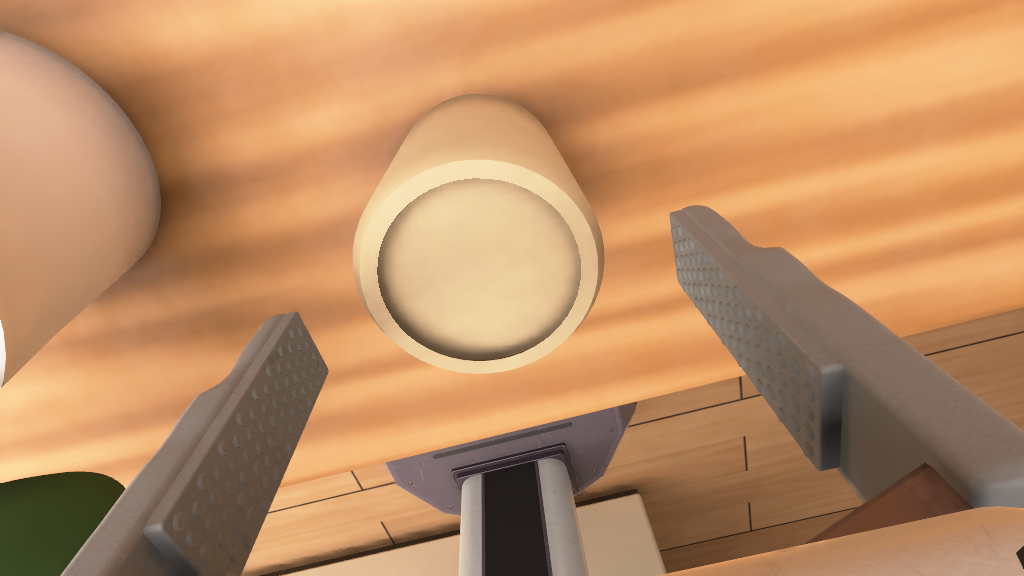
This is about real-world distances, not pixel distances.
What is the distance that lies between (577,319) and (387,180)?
70 millimetres

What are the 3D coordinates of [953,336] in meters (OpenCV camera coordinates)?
(1.054, 0.116, 1.241)

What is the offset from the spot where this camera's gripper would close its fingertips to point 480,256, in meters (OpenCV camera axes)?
(-0.003, -0.012, 0.010)

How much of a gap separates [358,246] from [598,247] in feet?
0.228

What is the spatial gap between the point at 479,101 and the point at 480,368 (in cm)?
10.9

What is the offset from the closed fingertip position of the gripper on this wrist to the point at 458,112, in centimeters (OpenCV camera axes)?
(-1.3, -6.6, 4.2)

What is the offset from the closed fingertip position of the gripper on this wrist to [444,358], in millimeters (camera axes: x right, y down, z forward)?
(-15, 20, 20)

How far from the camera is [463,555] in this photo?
85.5 centimetres

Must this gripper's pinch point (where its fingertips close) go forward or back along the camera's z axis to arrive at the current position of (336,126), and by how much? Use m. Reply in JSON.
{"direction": "forward", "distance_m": 0.086}

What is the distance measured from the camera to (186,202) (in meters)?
0.244

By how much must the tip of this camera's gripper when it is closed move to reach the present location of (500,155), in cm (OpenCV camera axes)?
(0.3, -3.8, -0.7)

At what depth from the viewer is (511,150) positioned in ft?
0.462

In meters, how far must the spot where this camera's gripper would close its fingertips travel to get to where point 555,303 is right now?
0.028

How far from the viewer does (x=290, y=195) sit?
245 millimetres

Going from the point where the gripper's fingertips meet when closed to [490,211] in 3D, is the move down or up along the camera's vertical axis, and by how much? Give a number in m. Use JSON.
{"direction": "up", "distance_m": 0.024}

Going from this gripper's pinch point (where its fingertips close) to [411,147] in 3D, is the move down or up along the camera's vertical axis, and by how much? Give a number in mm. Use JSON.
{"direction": "up", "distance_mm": 47}

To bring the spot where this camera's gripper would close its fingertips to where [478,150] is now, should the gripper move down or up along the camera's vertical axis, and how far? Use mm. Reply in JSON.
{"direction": "up", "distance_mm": 39}

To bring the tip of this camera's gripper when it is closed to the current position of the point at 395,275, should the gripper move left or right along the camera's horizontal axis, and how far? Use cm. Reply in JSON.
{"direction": "left", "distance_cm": 2.9}

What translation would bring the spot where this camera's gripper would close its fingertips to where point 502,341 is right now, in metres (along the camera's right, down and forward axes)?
(0.003, 0.015, 0.024)

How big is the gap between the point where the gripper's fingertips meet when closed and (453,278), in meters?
0.018
